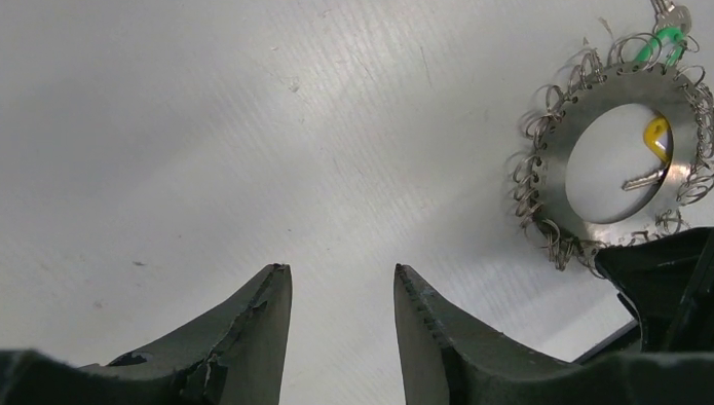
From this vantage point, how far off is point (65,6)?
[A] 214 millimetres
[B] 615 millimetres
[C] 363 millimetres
A
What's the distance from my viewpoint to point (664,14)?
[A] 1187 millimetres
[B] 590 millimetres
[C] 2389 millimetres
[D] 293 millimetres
D
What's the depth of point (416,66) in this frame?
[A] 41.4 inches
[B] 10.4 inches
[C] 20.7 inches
B
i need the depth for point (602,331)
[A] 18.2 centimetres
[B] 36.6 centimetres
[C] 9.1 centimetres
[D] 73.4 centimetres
B
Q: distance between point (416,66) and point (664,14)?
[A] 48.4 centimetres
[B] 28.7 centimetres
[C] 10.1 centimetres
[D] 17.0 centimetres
D
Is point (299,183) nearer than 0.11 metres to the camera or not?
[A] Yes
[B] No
B
